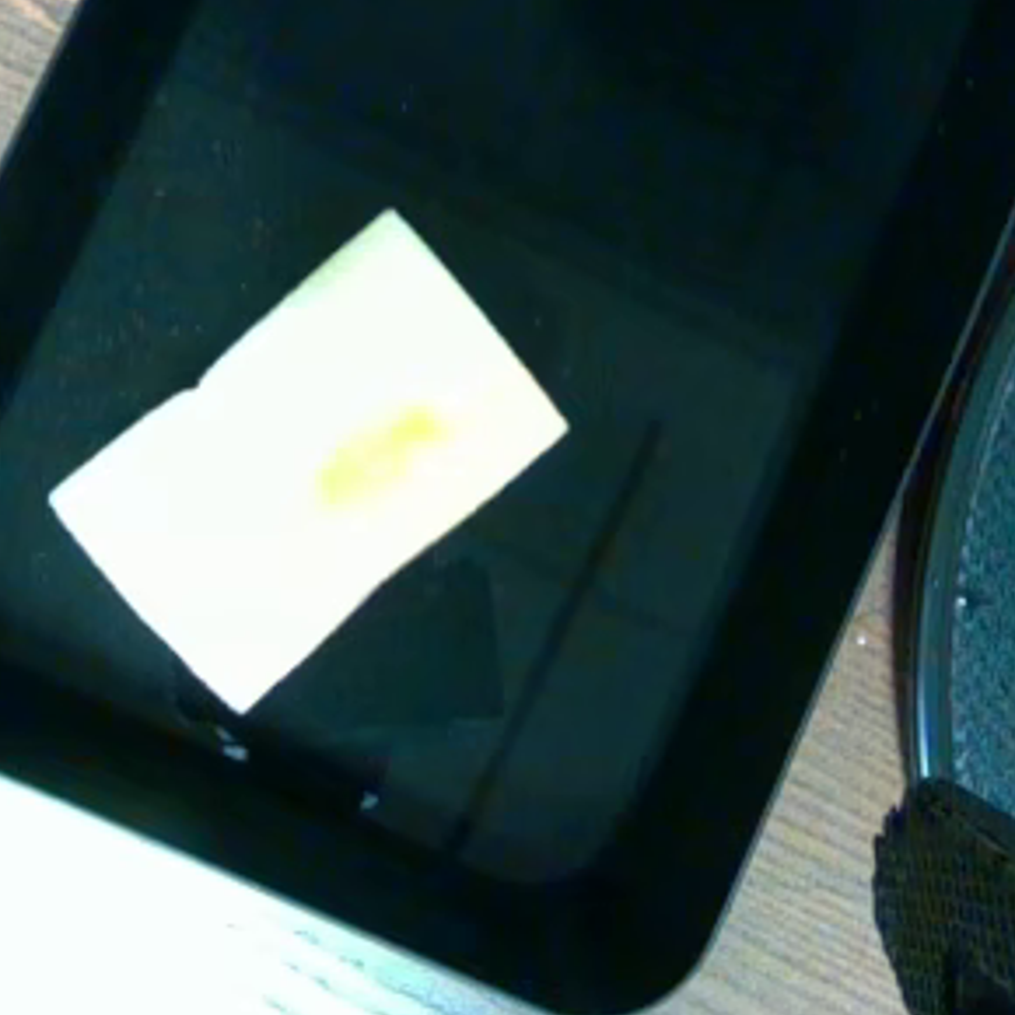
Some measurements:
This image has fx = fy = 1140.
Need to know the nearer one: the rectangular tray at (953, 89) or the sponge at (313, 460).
sponge

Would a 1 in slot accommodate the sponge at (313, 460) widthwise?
no

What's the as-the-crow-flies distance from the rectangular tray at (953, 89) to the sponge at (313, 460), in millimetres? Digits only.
178

